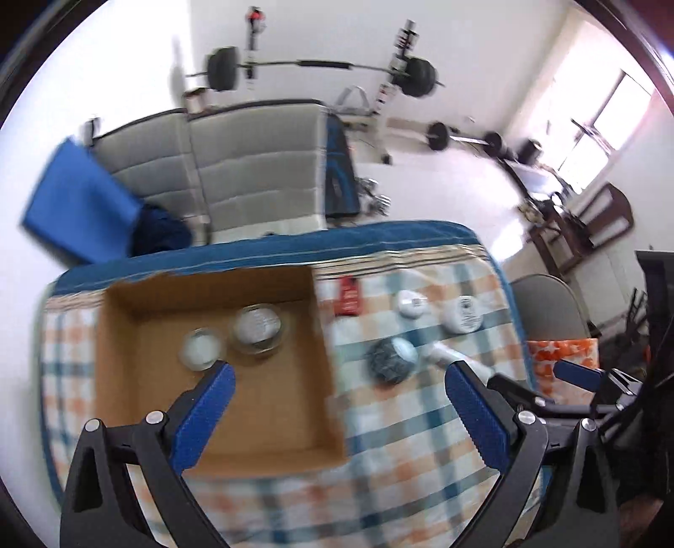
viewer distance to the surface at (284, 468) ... 236 millimeters.
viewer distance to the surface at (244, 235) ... 822 millimeters.
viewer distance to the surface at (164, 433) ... 60 millimeters.
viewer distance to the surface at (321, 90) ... 1555 millimeters.
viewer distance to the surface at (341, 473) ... 312 millimeters.
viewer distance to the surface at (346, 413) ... 357 millimeters.
